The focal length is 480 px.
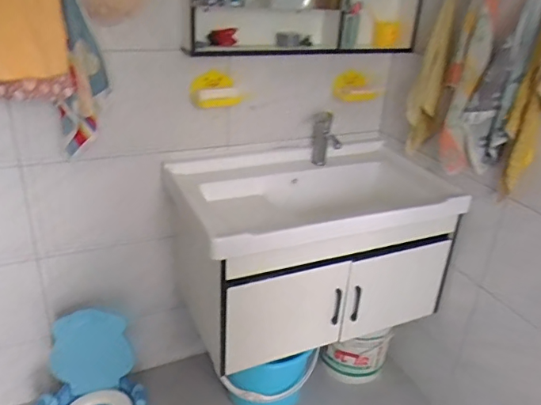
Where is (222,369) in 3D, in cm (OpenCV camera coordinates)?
(-13.7, 47.4, 137.2)

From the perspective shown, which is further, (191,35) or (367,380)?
(367,380)

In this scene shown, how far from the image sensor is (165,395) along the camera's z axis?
5.534 ft

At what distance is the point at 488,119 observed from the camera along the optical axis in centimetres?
127.6

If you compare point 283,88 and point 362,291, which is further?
point 283,88

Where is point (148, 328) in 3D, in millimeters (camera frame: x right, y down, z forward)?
(-439, 455, 1738)

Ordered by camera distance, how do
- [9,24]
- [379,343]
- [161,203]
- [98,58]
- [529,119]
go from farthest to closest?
1. [379,343]
2. [161,203]
3. [98,58]
4. [529,119]
5. [9,24]

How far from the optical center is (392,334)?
5.658 feet

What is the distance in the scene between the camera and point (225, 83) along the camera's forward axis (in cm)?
145.7

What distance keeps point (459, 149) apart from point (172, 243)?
0.96 meters

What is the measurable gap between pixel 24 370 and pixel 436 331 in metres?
1.40

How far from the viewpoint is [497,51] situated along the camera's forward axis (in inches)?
48.61

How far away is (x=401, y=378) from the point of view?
1.75 meters

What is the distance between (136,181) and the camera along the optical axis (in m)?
1.50

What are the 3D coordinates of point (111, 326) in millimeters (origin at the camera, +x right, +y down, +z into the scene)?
(-470, 366, 1424)

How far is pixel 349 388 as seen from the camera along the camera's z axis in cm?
171.2

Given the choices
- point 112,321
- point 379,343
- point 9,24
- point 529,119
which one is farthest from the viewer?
point 379,343

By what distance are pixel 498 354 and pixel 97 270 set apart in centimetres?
126.5

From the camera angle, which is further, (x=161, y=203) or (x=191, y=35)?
(x=161, y=203)

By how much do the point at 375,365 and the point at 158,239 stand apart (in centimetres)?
89.3

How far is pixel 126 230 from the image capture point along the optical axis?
5.164ft

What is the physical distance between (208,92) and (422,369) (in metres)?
1.20

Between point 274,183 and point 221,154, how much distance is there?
8.28 inches
